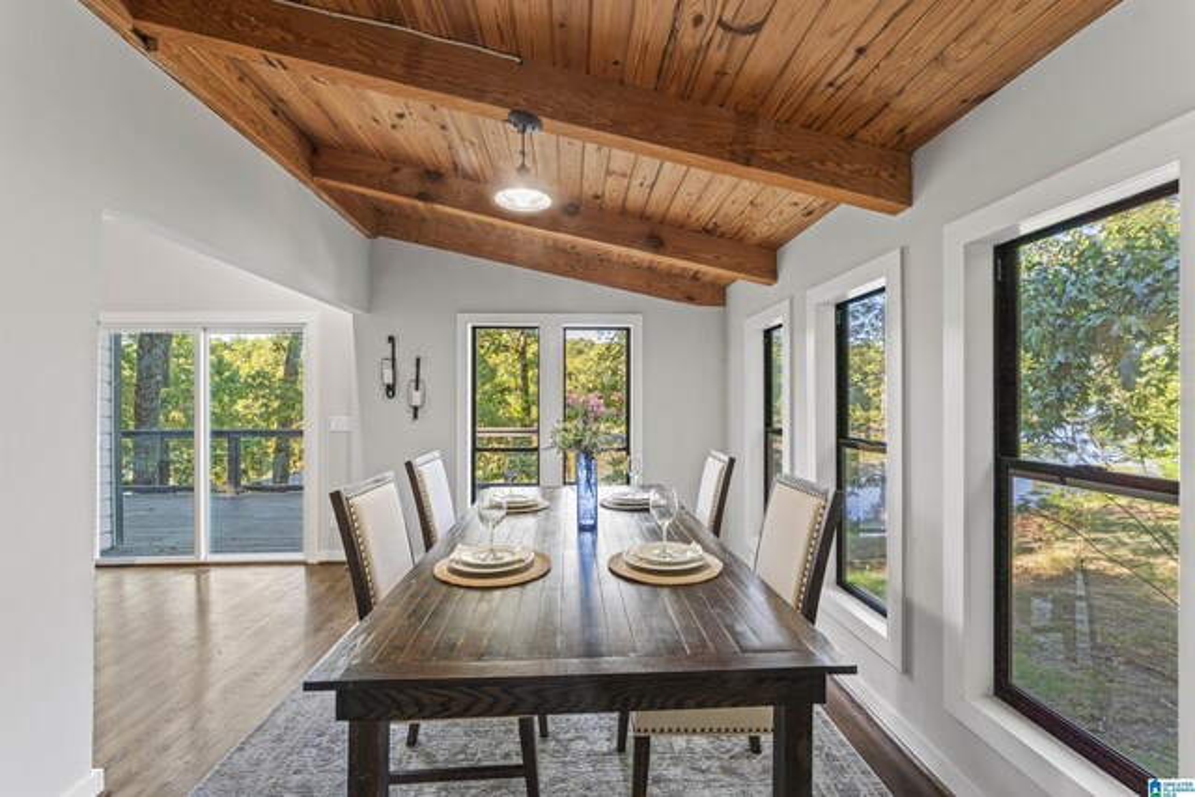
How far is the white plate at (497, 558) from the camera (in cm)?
183.4
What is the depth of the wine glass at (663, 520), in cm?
198.6
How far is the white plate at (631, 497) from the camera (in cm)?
290.4
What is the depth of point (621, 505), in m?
2.77
